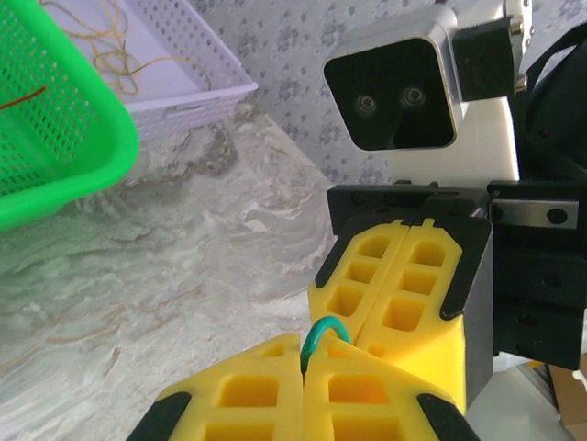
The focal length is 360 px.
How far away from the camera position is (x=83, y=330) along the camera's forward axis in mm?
287

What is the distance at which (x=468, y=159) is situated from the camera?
14.4cm

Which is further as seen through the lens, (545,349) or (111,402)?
(111,402)

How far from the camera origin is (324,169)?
0.733m

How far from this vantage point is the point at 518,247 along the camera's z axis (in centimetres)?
13.6

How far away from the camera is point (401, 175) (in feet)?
0.533

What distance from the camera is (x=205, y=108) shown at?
0.467 meters

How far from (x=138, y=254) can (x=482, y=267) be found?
0.325m

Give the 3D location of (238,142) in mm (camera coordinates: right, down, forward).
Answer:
(-91, -120, 553)

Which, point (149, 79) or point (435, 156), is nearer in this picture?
point (435, 156)

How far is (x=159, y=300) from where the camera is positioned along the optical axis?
13.38 inches

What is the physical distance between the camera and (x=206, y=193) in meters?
0.454

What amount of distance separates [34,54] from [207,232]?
0.230 m

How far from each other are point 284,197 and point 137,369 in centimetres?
32.0

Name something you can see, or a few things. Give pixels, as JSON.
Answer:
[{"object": "green cable", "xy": [318, 333]}]

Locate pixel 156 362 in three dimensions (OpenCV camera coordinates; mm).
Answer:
(-122, 122, 308)

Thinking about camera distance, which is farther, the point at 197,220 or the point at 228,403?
the point at 197,220

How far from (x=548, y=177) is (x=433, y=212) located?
94 mm
